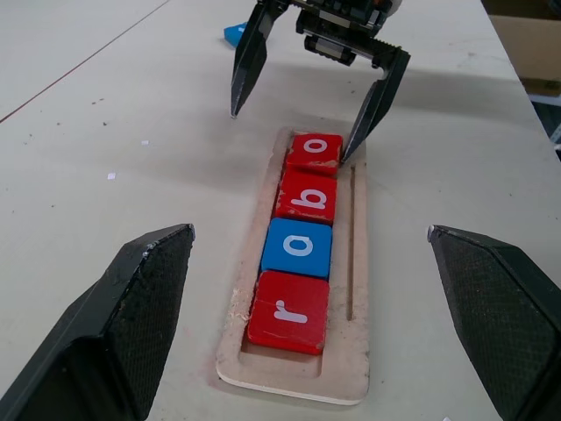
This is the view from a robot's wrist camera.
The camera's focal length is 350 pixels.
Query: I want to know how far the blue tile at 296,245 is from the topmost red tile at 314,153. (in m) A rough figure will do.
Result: 0.07 metres
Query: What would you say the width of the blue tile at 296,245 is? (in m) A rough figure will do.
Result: 0.03 metres
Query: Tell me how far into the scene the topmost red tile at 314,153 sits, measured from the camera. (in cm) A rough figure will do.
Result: 21 centimetres
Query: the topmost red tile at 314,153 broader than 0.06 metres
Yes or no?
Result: No
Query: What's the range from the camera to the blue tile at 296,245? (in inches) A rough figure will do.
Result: 7 inches
